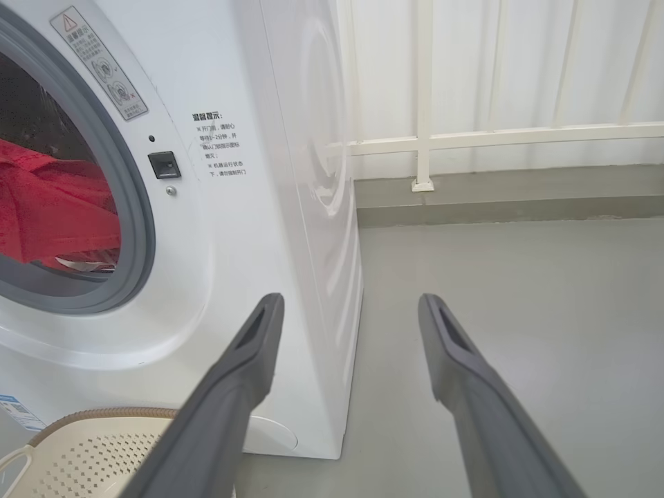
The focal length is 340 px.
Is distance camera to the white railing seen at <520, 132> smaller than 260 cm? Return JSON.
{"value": true}
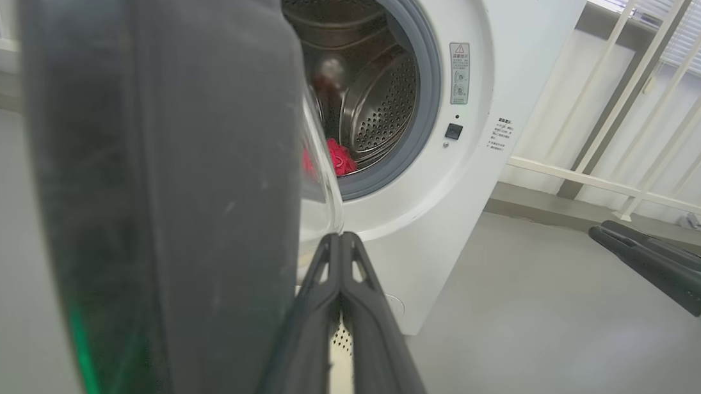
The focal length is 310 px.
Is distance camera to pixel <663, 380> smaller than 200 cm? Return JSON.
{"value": true}
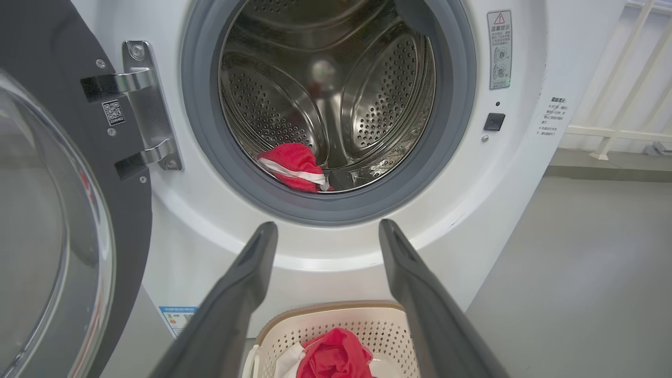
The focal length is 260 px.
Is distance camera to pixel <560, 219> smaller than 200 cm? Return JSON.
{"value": true}
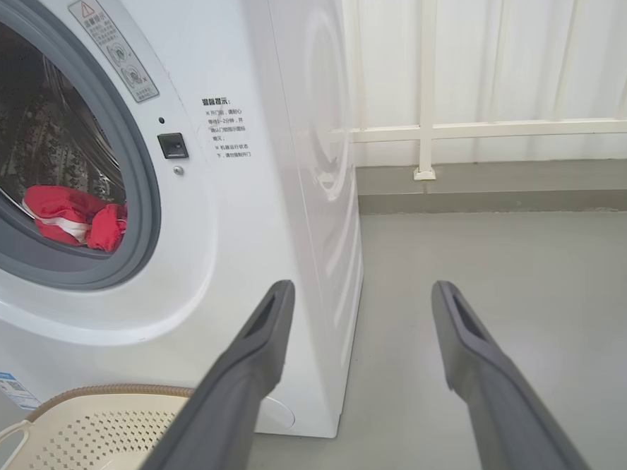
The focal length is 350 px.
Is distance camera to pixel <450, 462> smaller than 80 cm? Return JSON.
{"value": true}
